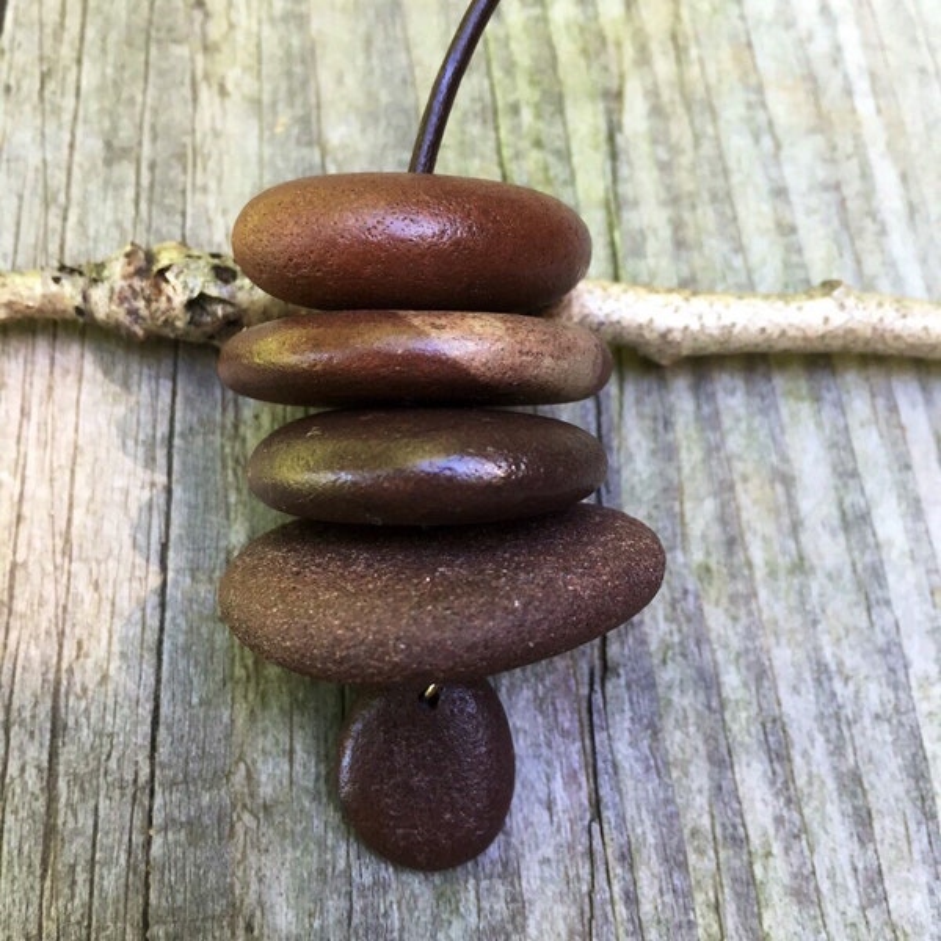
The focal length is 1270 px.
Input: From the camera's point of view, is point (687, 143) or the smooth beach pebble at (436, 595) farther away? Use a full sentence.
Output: In terms of distance to the camera, between the smooth beach pebble at (436, 595) and point (687, 143) the larger belongs to point (687, 143).
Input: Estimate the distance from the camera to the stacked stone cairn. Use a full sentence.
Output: Measured from the camera, the stacked stone cairn is 10.9 cm away.
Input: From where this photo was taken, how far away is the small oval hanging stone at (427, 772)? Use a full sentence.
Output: Relative to the camera, the small oval hanging stone at (427, 772) sits at a depth of 12.9 cm.
